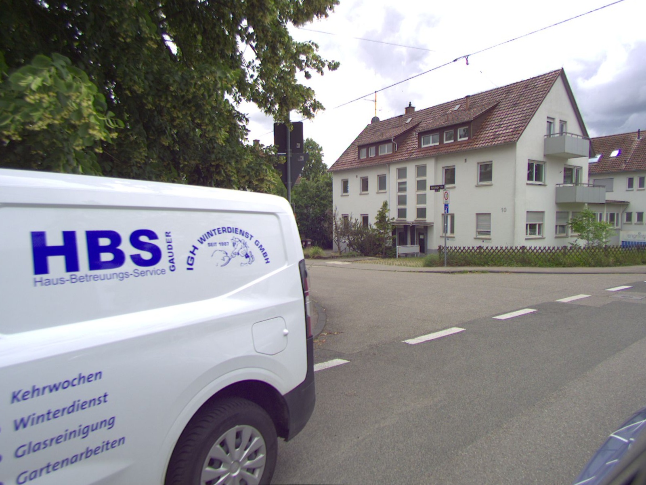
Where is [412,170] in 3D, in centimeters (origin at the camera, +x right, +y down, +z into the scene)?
(627, -491, 2877)

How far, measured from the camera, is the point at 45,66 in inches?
77.4

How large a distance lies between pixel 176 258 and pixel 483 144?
2481 centimetres

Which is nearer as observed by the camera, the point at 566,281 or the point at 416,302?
the point at 416,302

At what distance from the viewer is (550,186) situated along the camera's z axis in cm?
2506

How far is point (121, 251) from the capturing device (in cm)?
178

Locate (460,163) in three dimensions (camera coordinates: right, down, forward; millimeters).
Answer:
(8684, -4837, 25879)

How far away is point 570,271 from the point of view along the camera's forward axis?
52.6ft

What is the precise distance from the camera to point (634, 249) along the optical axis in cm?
1848

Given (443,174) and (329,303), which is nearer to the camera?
(329,303)

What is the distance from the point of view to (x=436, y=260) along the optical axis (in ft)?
63.3

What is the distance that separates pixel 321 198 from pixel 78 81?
39.4 meters

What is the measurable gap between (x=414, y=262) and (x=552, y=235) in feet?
33.7

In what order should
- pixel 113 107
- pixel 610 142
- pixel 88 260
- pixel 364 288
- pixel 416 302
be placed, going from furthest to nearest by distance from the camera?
1. pixel 610 142
2. pixel 364 288
3. pixel 416 302
4. pixel 113 107
5. pixel 88 260

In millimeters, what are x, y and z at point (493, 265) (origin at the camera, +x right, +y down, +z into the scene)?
(7438, 956, 17991)

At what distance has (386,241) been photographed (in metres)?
27.6

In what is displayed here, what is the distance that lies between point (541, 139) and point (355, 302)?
2008 centimetres

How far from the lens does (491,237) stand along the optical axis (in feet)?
80.3

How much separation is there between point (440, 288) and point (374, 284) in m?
2.15

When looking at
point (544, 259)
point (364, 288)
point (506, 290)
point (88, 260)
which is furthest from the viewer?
point (544, 259)

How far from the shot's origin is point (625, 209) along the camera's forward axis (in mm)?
39388

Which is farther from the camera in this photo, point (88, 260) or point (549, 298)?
point (549, 298)

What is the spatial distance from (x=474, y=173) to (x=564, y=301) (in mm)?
16935
